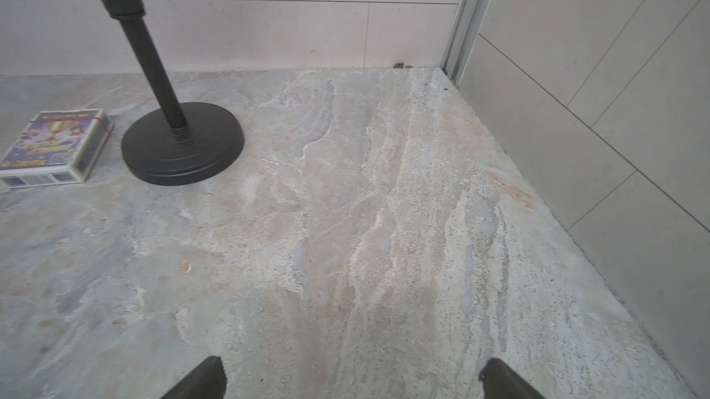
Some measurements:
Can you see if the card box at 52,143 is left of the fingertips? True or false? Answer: true
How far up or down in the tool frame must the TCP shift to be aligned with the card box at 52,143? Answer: 0.036 metres up
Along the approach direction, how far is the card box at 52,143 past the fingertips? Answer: 0.190 metres
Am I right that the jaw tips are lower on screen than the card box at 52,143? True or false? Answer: true
